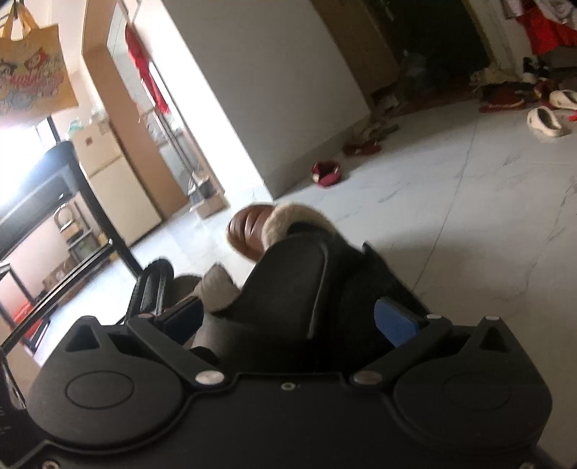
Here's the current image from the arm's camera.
Operator: How far away does the point at 243,44 sit from the point where this was shot, in meters? Tell me briefly.
Robot: The camera sees the point at 243,44 at a depth of 0.98 m.
Operator: What depth would a depth sensor at the camera report for the point at 387,390, in meters? Tell me briefly.
Robot: The estimated depth of the point at 387,390 from the camera is 0.05 m.
Operator: Distance from camera to the point at 400,53: does it exceed 3.4 m?
Robot: No.
